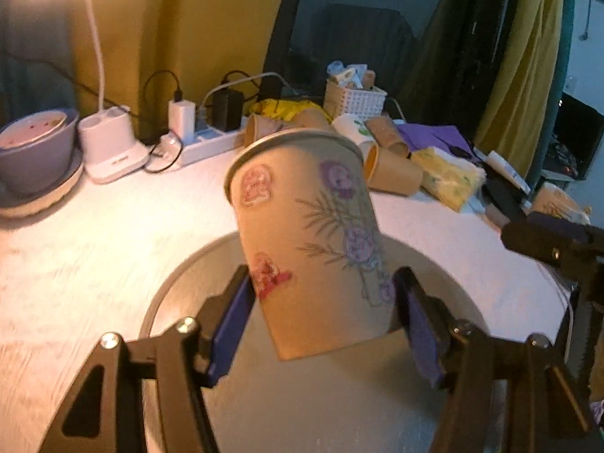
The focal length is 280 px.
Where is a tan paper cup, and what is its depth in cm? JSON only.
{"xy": [311, 245], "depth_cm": 9.8}
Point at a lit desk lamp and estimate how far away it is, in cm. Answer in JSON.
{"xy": [112, 155], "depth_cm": 32.5}
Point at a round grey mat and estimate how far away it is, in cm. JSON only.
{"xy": [324, 431], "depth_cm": 14.0}
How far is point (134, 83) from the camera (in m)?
0.317
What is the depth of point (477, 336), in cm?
6.7
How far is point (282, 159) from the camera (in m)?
0.109
